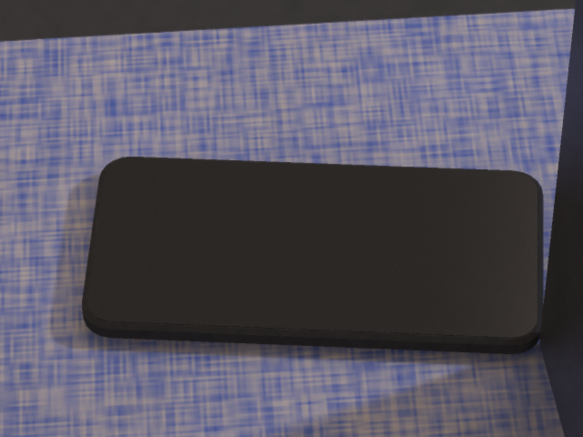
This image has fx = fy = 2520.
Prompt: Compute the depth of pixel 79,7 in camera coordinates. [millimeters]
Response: 1793 mm

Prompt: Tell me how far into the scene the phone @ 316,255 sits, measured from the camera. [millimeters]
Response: 851 mm

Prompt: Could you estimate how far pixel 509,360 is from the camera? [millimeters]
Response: 833 mm

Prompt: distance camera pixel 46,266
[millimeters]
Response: 860 mm

